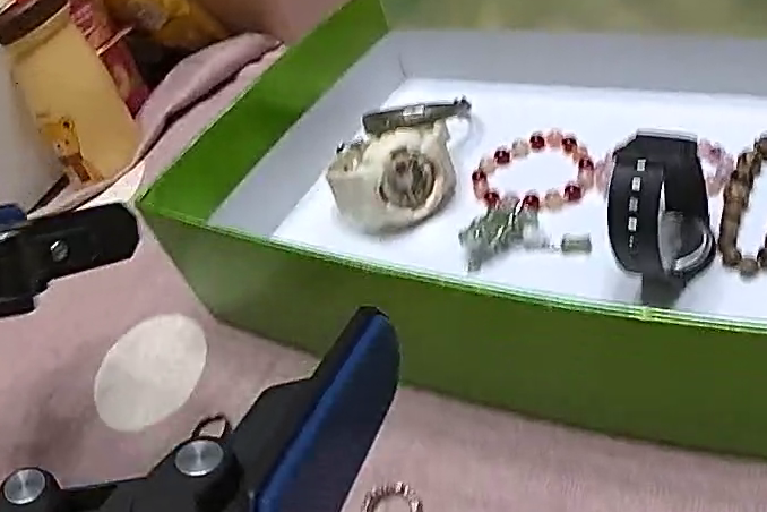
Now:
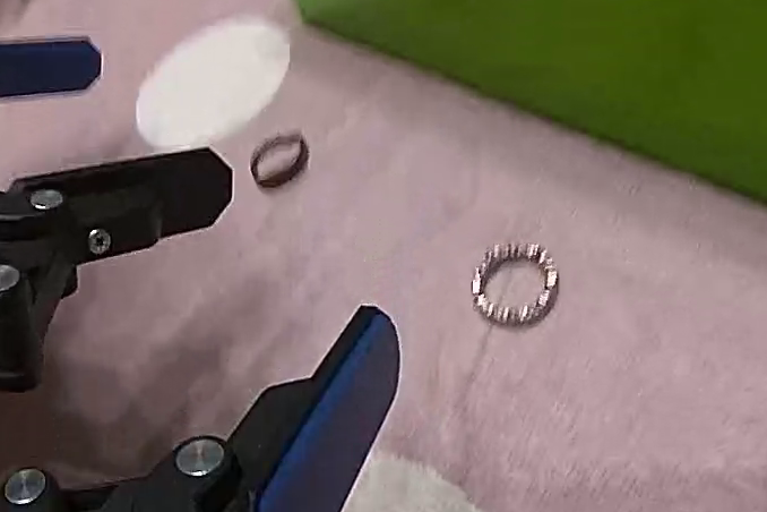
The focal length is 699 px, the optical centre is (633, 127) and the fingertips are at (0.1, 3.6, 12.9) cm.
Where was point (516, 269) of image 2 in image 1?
[390, 502]
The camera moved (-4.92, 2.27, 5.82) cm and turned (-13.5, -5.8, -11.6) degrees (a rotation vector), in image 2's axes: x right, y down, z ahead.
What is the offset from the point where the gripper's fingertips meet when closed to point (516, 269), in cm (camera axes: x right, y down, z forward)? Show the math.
In image 1: (390, 502)
Lens distortion: too large to triangulate
Estimated depth ≈ 17.7 cm
Right of the camera = (x - centre x) * depth / focal length = (516 - 633) * 17.7 / 699 = -3.0 cm
Down from the camera = (y - centre y) * depth / focal length = (269 - 127) * 17.7 / 699 = 3.6 cm
Offset = (right, down, depth) - fingertips = (-3.0, 3.6, 17.7) - (0.1, 3.6, 12.9) = (-3.1, 0.0, 4.8) cm
Between the fingers? no
